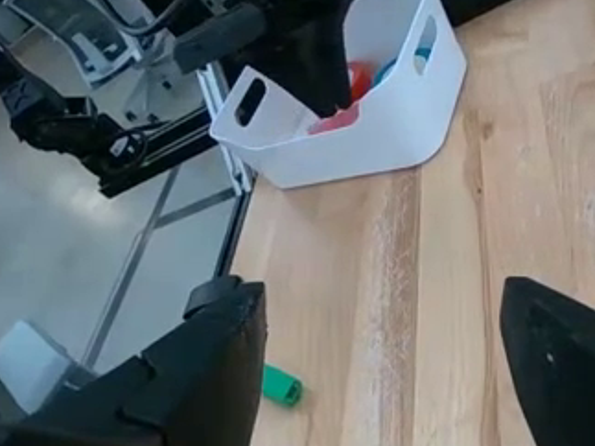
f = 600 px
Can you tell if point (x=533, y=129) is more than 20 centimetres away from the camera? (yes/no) yes
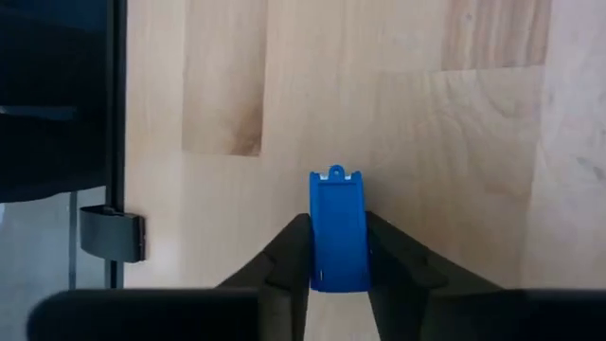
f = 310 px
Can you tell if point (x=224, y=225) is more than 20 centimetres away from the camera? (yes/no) no
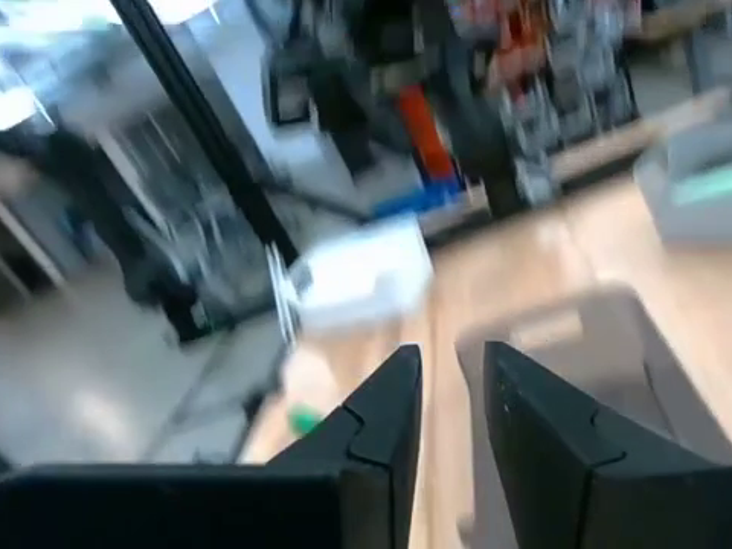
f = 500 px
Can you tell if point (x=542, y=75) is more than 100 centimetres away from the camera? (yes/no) yes
